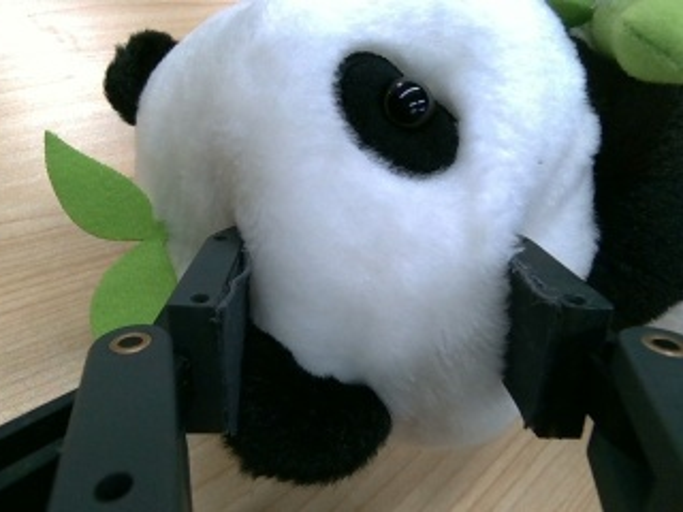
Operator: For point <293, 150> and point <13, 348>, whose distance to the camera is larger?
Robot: Point <13, 348> is further.
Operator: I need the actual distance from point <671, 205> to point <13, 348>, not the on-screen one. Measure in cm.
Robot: Best guess: 18 cm.
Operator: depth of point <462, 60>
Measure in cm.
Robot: Roughly 10 cm.
